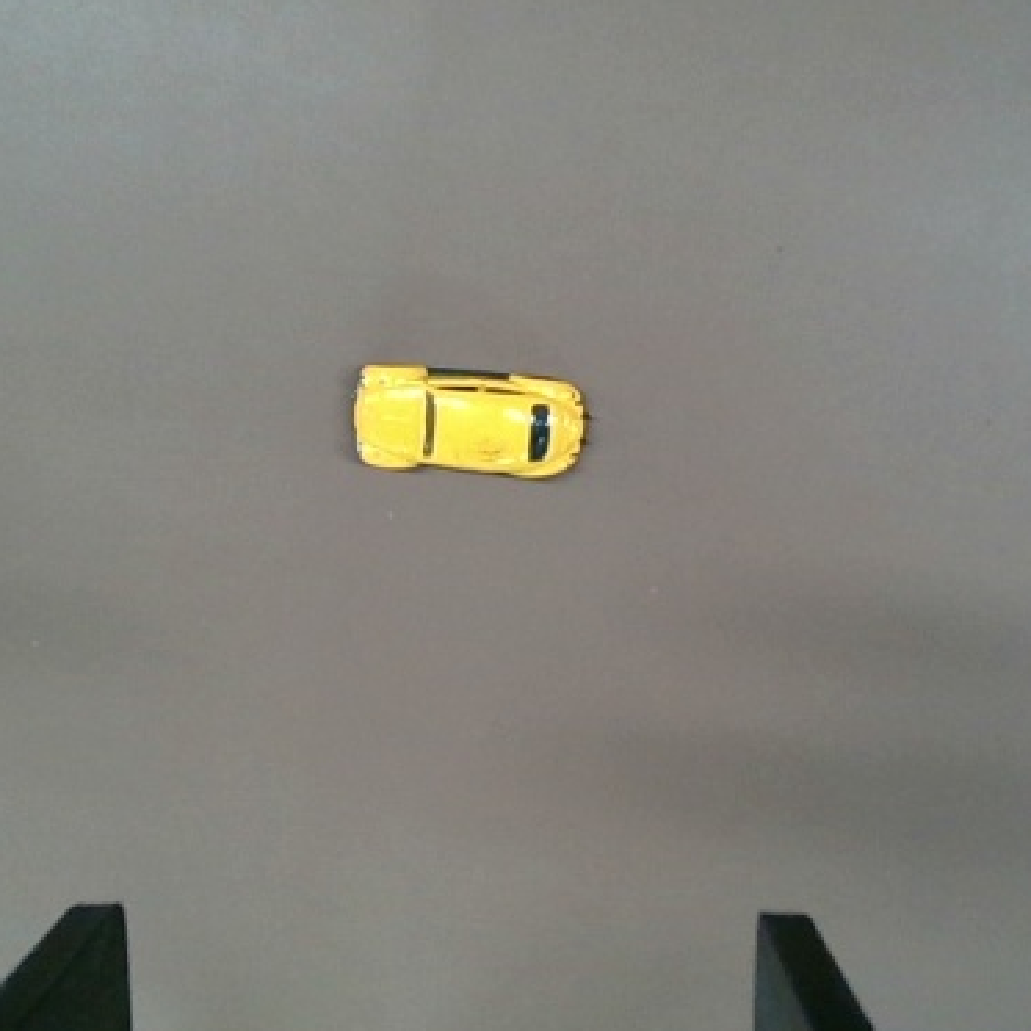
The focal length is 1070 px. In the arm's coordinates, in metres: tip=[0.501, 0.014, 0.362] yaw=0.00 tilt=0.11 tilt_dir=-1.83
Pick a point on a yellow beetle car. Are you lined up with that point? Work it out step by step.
Yellow beetle car: at (462, 418)
Spot straight below the gripper: (512, 503)
Offset right in the image ≈ -0.021 m
Offset up in the image ≈ 0.044 m
Image right, in the arm's axes = (cos(yaw), sin(yaw)) = (cos(0.00), sin(0.00)) = (1.000, 0.000)
Image up, in the arm's axes = (-sin(yaw), cos(yaw)) = (0.000, 1.000)
Move = offset right × image right + offset up × image up = -0.021 × (1.000, 0.000) + 0.044 × (0.000, 1.000) = (-0.021, 0.044) m
Goal = tip + move = (0.501, 0.014) + (-0.021, 0.044) = (0.480, 0.058) m
Distance to move = √((-0.021)² + 0.044²) = 0.049 m
Lined up (within 0.02 m)? 0.049 ≥ 0.02, so no
